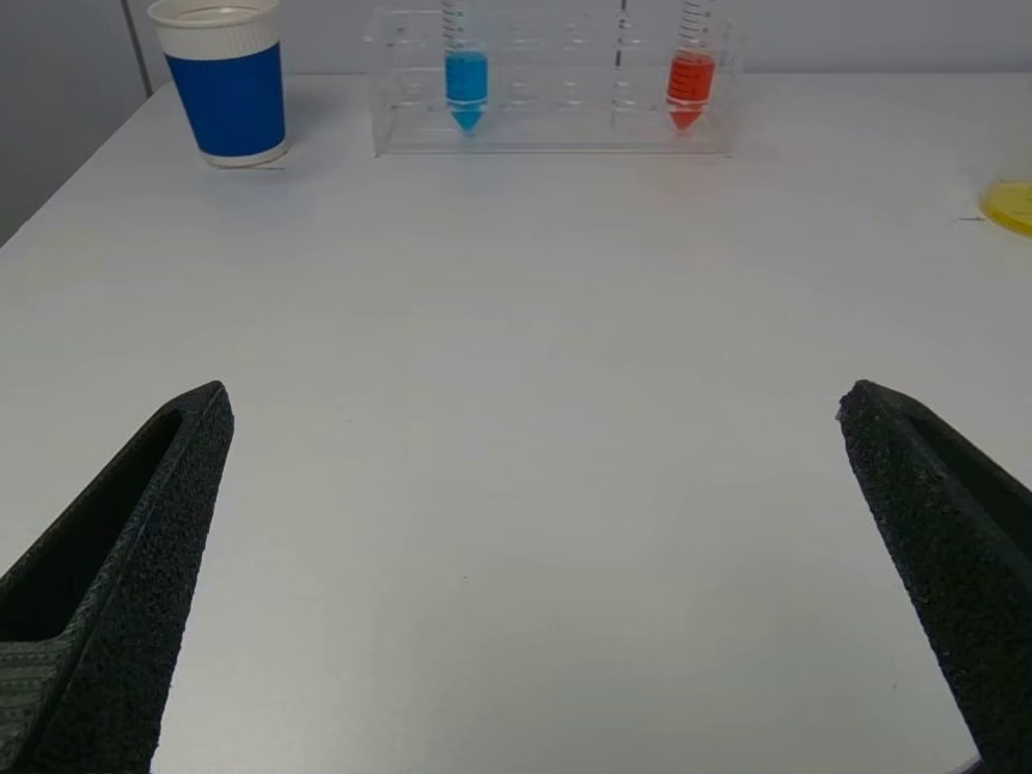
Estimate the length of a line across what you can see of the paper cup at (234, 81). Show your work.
Physical size ≈ 6.5 cm
Opposite edges: (175, 85), (281, 78)
Size in the image = sqrt((281 - 175)^2 + (85 - 78)^2) = 106 px
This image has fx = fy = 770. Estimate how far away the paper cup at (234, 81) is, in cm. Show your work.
Distance = focal length * physical size / size in the image = 770 * 6.5 / 106 = 47.2 cm
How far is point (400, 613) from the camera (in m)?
0.25
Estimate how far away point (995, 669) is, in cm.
8.2
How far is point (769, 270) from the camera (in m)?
0.40
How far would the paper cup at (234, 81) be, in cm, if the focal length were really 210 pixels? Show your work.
Distance = focal length * physical size / size in the image = 210 * 6.5 / 106 = 12.9 cm
